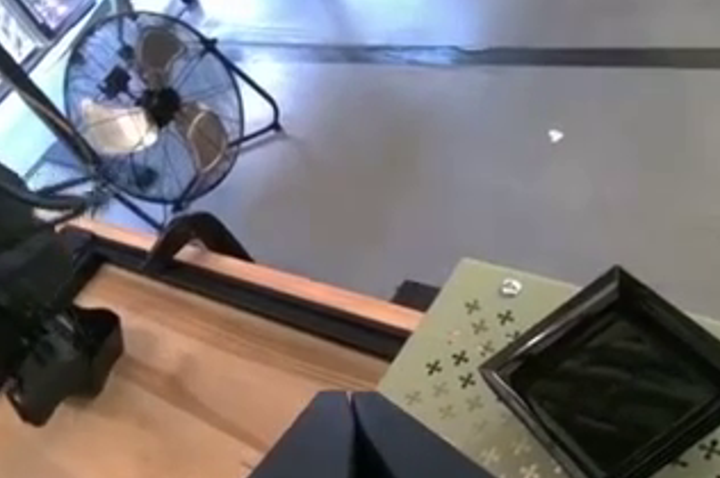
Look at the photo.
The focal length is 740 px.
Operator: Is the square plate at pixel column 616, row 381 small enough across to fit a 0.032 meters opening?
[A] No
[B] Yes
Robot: A
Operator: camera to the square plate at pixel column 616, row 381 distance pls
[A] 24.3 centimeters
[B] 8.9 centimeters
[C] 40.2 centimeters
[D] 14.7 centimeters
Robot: A
